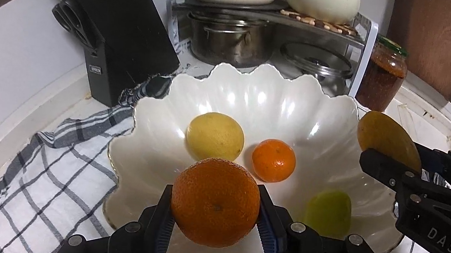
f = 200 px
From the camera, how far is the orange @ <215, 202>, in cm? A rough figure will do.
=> 9 centimetres, roughly.
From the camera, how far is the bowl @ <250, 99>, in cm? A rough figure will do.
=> 27 centimetres, roughly.
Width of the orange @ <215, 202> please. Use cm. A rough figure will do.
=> 5 centimetres or so.
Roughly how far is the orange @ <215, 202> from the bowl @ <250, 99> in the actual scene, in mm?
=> Just about 202 millimetres.
